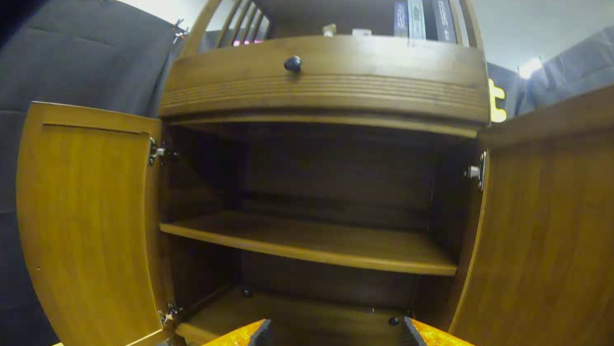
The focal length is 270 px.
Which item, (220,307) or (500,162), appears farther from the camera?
(220,307)

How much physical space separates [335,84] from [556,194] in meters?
0.31

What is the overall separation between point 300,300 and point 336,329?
0.19 metres

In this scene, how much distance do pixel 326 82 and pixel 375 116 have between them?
91 millimetres

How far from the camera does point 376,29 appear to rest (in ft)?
2.23

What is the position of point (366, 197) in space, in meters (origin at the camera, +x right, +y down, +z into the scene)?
(0.158, 0.072, 0.689)

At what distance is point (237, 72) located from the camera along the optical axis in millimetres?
409

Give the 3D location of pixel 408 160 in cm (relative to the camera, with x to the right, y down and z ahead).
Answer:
(26.9, -4.5, 66.6)

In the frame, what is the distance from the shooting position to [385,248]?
0.38m

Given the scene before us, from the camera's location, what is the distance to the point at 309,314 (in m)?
0.60

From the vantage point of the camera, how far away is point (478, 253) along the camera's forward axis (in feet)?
0.85

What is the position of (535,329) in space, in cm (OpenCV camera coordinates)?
(17.1, 12.5, 10.6)

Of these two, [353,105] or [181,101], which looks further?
[181,101]

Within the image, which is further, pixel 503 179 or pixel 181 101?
pixel 181 101

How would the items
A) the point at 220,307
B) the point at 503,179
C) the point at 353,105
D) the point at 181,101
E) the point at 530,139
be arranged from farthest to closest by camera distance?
the point at 220,307 → the point at 181,101 → the point at 353,105 → the point at 503,179 → the point at 530,139

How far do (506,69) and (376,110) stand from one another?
131.9 centimetres

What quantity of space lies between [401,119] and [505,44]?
55.52 inches

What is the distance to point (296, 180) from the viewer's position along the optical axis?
29.17 inches

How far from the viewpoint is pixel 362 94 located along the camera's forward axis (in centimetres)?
34.5

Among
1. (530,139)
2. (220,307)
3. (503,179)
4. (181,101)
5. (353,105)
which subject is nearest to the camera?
(530,139)

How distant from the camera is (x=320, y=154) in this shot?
73.0 cm

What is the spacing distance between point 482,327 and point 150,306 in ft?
1.89

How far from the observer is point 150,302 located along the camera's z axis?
1.333ft
